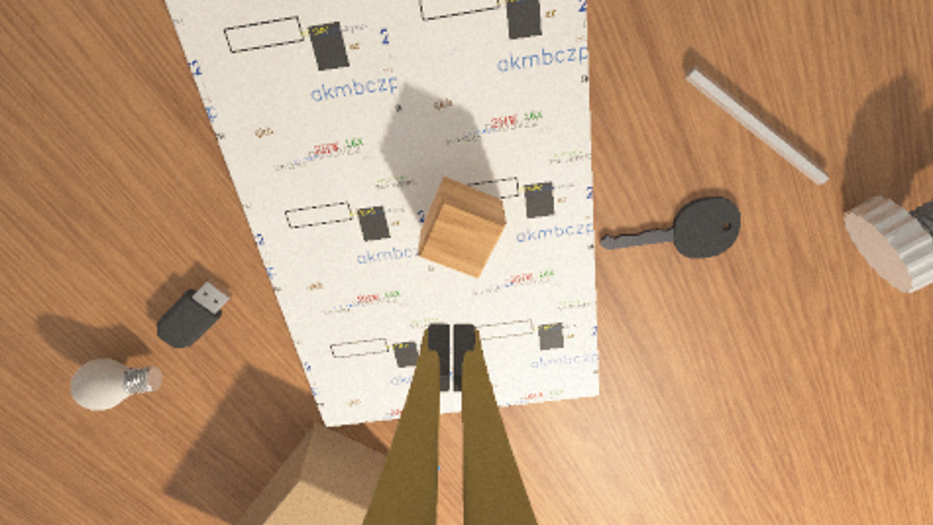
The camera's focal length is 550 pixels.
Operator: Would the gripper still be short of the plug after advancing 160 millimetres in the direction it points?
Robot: No.
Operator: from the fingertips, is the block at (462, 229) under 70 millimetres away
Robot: Yes.
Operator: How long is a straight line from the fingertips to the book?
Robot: Around 83 millimetres to the book.
